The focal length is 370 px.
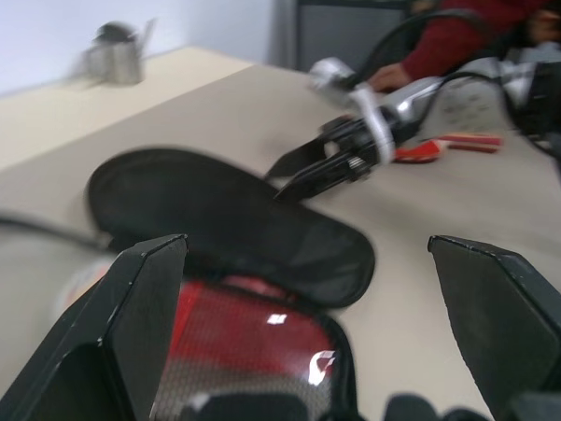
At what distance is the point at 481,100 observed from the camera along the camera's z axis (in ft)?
1.03

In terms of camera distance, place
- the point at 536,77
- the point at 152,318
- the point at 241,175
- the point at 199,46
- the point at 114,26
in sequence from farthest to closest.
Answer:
the point at 199,46
the point at 114,26
the point at 241,175
the point at 536,77
the point at 152,318

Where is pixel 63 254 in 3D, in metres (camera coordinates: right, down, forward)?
(-0.175, 0.035, 0.296)

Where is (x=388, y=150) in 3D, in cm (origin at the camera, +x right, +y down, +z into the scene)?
(9.8, -5.4, 33.7)

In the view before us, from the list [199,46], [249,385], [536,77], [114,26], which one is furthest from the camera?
[199,46]

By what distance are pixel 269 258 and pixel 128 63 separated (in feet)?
1.58

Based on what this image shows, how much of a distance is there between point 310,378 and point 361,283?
9.4 centimetres

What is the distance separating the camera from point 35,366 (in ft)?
0.18

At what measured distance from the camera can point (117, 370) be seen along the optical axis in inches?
2.40

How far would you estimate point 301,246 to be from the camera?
1.031ft

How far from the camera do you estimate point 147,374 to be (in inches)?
2.80

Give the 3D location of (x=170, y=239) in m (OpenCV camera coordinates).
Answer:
(-0.027, 0.007, 0.092)

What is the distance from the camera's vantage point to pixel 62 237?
31.1 centimetres

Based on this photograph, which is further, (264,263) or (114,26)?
(114,26)

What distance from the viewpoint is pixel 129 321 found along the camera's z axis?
0.07 m

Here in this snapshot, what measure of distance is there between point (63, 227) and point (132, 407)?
0.997 feet

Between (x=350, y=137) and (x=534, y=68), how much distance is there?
0.15 m

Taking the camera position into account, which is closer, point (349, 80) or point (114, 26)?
point (349, 80)

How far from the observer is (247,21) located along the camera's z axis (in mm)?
1006

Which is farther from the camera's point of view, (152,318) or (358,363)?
(358,363)

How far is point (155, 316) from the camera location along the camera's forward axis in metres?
0.08

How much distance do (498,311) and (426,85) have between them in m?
0.32

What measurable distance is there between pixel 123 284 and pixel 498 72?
34.5 centimetres
